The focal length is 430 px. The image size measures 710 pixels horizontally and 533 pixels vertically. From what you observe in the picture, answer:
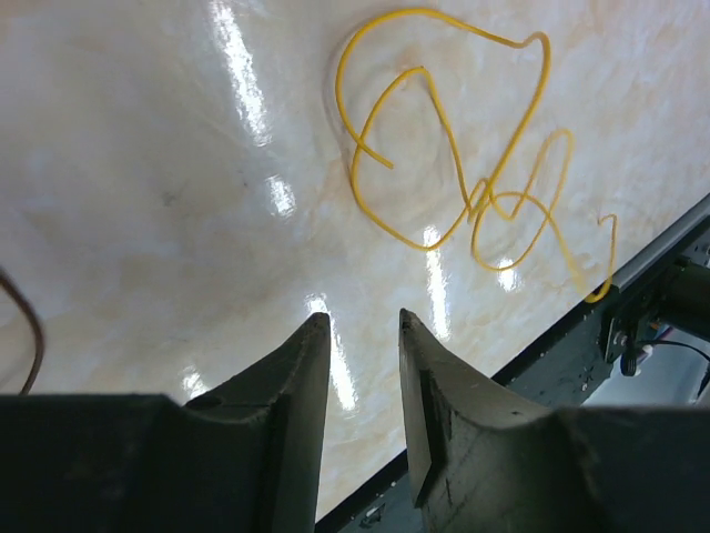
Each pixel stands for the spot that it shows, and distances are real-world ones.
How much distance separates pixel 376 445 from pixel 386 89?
18.5 centimetres

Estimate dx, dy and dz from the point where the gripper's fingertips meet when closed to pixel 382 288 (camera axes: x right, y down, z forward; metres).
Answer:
(0.009, -0.010, 0.046)

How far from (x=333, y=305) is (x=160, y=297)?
69 millimetres

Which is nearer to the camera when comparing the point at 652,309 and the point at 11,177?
the point at 11,177

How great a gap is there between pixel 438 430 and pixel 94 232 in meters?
0.11

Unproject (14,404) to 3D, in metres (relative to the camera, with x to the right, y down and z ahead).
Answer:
(-0.028, 0.011, 0.034)

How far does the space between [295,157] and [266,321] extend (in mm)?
62

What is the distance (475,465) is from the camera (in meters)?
0.05

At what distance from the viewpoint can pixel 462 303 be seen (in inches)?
9.31

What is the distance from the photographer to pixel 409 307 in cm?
21.1

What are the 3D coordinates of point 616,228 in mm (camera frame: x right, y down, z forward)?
(190, -29, 320)

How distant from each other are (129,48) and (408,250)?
0.13 meters

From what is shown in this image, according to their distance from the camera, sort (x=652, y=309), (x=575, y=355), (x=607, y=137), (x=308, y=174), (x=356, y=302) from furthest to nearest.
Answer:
(x=652, y=309) → (x=575, y=355) → (x=607, y=137) → (x=356, y=302) → (x=308, y=174)

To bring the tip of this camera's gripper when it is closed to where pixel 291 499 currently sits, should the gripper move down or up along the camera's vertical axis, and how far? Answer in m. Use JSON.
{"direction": "down", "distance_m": 0.020}

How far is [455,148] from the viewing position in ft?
0.62

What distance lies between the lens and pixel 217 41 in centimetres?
11.8

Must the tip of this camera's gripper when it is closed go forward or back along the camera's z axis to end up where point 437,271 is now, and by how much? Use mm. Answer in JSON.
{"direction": "forward", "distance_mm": 64}

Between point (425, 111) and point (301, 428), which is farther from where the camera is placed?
point (425, 111)

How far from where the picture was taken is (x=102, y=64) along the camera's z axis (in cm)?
10.5

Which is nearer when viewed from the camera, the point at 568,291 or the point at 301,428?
the point at 301,428

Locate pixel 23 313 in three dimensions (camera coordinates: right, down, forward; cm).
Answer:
(-9.1, 1.3, 11.5)

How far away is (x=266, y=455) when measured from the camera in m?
0.06

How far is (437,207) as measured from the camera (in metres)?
0.20

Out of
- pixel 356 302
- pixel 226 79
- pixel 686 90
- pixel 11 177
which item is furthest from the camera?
pixel 686 90

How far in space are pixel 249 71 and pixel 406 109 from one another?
6.4cm

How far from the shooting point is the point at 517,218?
0.778 feet

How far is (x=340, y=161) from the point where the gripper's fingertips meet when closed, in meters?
0.06
